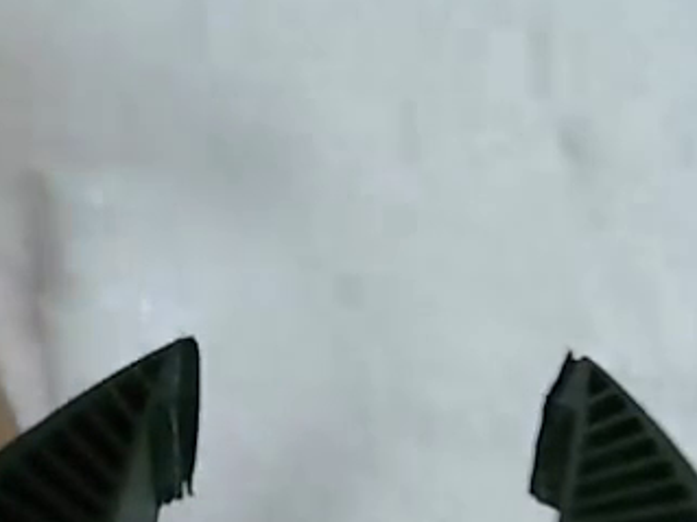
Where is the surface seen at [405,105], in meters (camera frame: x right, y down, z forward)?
(0.009, -0.026, 0.168)

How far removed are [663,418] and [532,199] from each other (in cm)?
4.9

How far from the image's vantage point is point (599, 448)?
113 mm

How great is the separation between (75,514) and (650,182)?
0.114m

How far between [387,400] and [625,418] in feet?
0.240

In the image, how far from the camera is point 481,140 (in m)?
0.170

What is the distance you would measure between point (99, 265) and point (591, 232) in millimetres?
87

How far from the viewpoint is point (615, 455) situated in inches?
4.38

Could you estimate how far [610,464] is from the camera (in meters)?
0.110

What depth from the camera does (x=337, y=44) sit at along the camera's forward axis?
6.48 inches

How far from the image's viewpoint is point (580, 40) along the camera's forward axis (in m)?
0.165

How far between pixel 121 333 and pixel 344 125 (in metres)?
0.057

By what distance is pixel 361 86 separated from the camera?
6.58 inches

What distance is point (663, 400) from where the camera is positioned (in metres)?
0.186

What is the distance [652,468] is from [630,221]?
0.074 metres

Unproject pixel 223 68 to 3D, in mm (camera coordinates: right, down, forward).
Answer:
(-21, -32, 165)

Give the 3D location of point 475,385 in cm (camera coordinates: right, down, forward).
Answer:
(2.3, 2.3, 18.5)

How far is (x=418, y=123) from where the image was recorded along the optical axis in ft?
0.555
